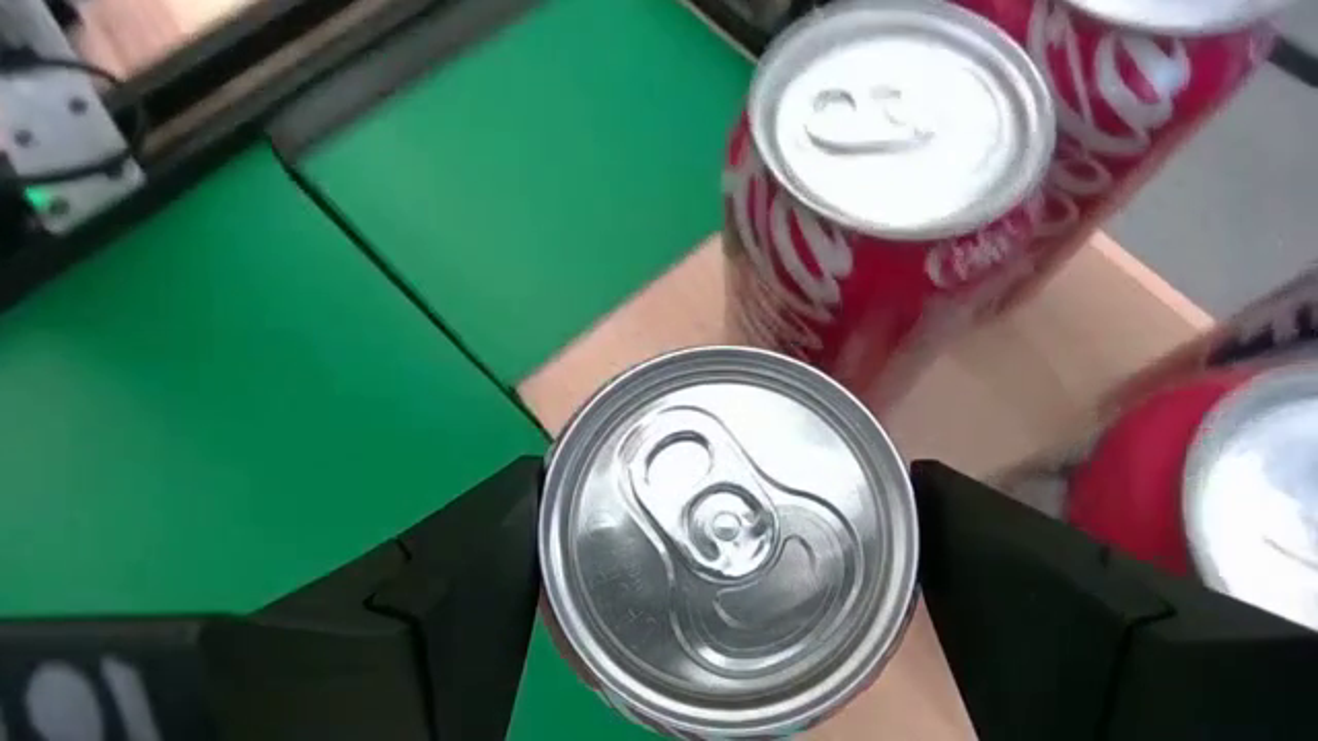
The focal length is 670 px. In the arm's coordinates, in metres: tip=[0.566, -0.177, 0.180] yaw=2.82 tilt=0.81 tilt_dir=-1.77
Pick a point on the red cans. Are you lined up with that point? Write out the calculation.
Red cans: at (907, 188)
Where the gripper would land if lowered vertically: (730, 486)
Gap right in the picture ≈ 0.035 m
Gap up in the picture ≈ 0.054 m
Picture right, in the arm's axes = (cos(yaw), sin(yaw)) = (cos(2.82), sin(2.82)) = (-0.949, 0.316)
Picture up, in the arm's axes = (-sin(yaw), cos(yaw)) = (-0.316, -0.949)
Move = gap right × picture right + gap up × picture up = 0.035 × (-0.949, 0.316) + 0.054 × (-0.316, -0.949) = (-0.050, -0.040) m
Target = tip + move = (0.566, -0.177) + (-0.050, -0.040) = (0.516, -0.217) m
Distance to move = √((-0.050)² + (-0.040)²) = 0.064 m
Lined up (within 0.02 m)? 0.064 ≥ 0.02, so no
